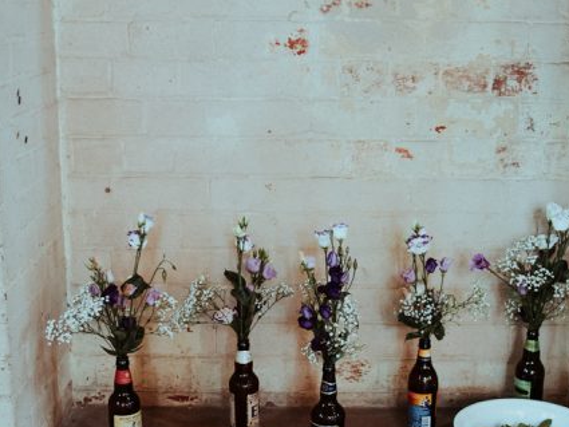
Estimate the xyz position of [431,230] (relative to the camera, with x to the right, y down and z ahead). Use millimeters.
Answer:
(452, 53, 2660)

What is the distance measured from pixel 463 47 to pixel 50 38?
3.97ft

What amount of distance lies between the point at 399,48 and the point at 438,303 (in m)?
0.76

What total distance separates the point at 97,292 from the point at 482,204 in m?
1.18

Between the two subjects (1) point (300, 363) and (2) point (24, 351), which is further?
(1) point (300, 363)

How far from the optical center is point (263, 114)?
2.59 m

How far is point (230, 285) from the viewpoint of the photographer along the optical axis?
8.82ft

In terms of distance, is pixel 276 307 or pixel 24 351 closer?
pixel 24 351

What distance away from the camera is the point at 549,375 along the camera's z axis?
276 centimetres

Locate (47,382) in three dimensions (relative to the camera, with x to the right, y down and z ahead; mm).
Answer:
(-681, 485, 2469)

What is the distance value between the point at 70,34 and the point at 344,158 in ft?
2.94

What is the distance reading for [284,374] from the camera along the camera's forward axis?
2748 mm

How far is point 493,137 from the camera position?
103 inches

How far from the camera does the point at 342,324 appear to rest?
2.38 meters

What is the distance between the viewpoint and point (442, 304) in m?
2.58

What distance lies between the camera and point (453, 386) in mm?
2769

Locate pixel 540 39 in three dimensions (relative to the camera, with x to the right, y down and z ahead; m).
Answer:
(0.75, -0.51, 2.56)

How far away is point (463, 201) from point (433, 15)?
0.57 m

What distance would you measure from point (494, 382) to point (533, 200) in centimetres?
60

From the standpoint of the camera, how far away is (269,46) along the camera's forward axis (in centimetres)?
255
